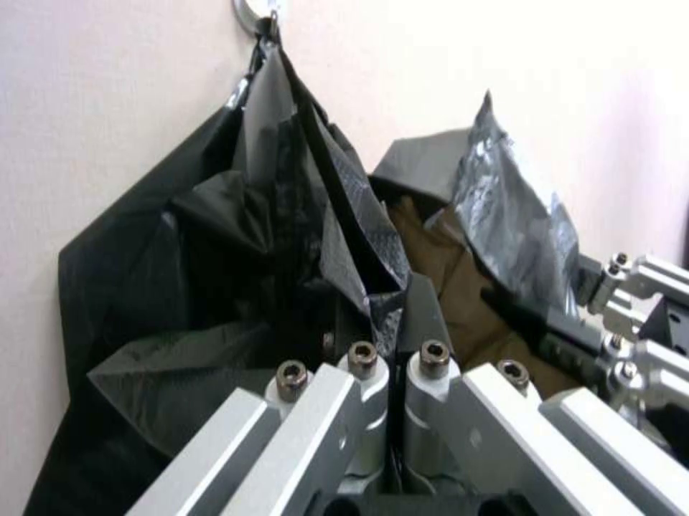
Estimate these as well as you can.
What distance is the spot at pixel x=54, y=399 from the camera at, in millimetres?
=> Roughly 226 mm.
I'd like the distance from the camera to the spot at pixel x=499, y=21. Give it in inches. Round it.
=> The spot at pixel x=499, y=21 sits about 17 in away.
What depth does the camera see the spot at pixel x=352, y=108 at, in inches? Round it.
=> 13 in from the camera.
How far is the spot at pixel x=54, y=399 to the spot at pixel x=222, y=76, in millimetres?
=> Just about 200 mm.
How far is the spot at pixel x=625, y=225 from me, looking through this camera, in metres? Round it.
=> Maybe 0.69 m.
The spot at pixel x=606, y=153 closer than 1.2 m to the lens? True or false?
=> True.
